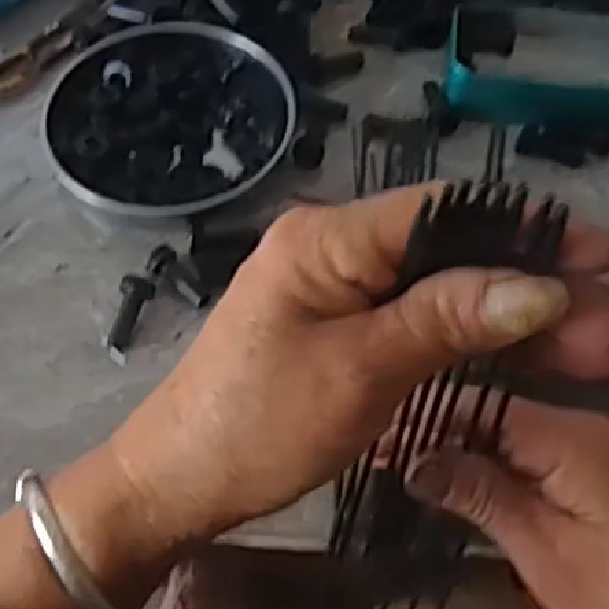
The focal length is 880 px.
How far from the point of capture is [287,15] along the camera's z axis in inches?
21.84

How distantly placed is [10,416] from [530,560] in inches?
9.75

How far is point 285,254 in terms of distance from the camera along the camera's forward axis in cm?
23.0

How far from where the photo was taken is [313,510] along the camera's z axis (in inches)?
15.80

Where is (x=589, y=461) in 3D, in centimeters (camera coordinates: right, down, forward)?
(9.1, 4.9, 28.9)

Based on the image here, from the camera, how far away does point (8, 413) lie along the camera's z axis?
419 mm

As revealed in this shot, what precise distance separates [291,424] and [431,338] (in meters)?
0.042

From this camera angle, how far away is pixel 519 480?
0.304 m

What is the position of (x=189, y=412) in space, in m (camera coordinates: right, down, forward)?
(-0.030, 0.028, 0.231)

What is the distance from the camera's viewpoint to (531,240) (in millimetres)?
223

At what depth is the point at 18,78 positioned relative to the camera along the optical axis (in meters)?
0.533

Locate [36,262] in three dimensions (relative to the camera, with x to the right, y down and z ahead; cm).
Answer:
(-14.5, -2.3, 46.6)

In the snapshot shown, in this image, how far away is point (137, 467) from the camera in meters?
0.232

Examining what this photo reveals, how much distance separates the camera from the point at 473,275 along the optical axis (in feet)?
0.761

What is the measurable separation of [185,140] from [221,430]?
305mm

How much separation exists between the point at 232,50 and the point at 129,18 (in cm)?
8.7

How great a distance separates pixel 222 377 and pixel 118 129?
30.2 cm
